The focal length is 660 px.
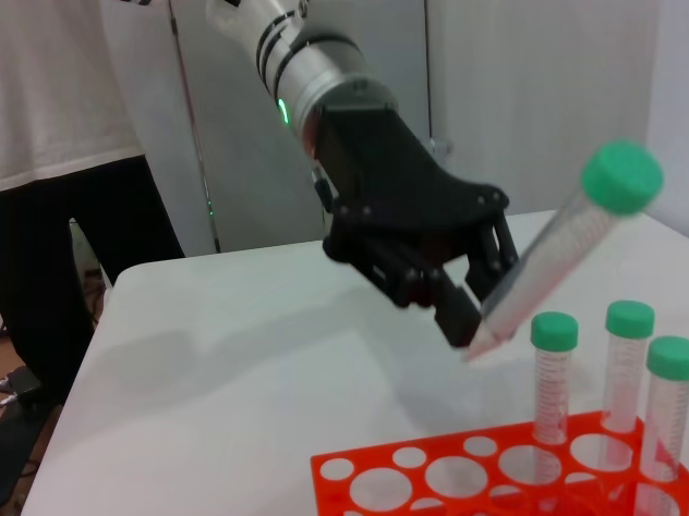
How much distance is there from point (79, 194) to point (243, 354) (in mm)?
859

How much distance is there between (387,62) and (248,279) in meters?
1.290

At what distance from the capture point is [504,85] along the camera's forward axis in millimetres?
1229

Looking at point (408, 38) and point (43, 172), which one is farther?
point (408, 38)

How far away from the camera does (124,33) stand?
1.637 m

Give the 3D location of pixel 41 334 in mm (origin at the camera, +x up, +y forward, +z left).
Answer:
(-152, 1323, 597)

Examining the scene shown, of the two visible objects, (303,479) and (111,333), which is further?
(111,333)

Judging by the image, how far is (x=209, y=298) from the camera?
63.1cm

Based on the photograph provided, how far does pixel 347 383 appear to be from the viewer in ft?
1.594

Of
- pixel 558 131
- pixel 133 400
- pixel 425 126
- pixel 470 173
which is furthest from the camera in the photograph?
pixel 425 126

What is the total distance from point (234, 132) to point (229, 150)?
5.3cm

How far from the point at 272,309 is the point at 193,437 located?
181 millimetres

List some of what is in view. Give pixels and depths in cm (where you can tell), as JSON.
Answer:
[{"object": "rack", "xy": [433, 476]}, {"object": "person", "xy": [62, 160], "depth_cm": 113.5}, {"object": "tube", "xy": [564, 247]}]

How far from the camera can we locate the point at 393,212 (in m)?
0.309

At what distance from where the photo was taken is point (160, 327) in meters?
0.583

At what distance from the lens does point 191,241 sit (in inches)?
73.66

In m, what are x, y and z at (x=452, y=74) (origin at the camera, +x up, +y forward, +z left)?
(0.432, 1.556, -0.255)

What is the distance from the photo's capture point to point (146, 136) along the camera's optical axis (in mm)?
1732
